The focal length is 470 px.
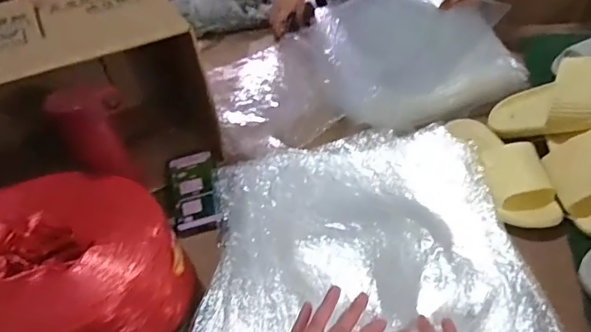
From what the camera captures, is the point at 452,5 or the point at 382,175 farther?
the point at 452,5

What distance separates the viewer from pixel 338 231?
62.2 cm

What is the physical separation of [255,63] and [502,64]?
0.547 metres

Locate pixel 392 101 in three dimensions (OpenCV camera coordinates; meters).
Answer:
(0.181, -0.116, 0.853)

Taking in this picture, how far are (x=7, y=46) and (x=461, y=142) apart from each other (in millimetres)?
650

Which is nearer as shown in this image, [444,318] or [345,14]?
[444,318]

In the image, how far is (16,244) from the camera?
58.4 centimetres

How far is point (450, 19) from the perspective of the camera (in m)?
1.011

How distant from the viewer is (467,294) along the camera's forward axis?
53.4 centimetres

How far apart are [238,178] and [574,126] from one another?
1.699 ft

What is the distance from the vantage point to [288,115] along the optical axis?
922 mm

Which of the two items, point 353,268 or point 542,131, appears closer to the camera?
point 353,268

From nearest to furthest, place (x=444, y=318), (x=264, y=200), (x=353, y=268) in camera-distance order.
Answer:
(x=444, y=318) → (x=353, y=268) → (x=264, y=200)

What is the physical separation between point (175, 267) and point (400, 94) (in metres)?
0.505

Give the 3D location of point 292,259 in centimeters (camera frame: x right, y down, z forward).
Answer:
(-0.2, 12.3, 60.1)

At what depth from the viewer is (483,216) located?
1.962 ft

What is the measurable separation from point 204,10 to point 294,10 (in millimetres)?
222

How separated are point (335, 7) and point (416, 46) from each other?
0.787ft

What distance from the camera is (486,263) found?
0.552 meters

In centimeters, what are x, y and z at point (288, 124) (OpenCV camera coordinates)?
(-1.0, -7.7, 90.5)

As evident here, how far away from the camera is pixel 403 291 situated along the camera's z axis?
55.5 centimetres

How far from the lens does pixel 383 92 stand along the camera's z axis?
0.859m

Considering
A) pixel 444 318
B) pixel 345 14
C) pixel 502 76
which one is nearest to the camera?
pixel 444 318
